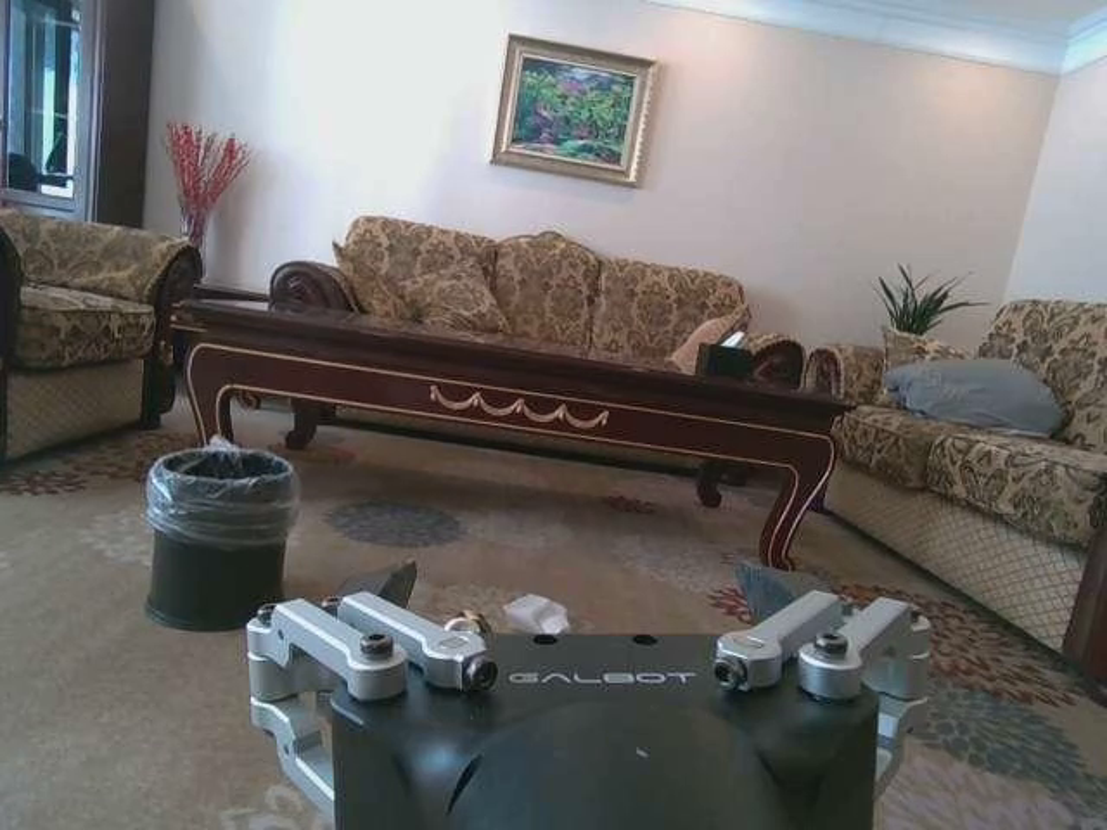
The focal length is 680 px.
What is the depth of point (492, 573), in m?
1.58
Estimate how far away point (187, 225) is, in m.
3.43
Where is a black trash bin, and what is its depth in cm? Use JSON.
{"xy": [220, 502], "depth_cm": 109.6}
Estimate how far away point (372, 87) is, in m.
3.54
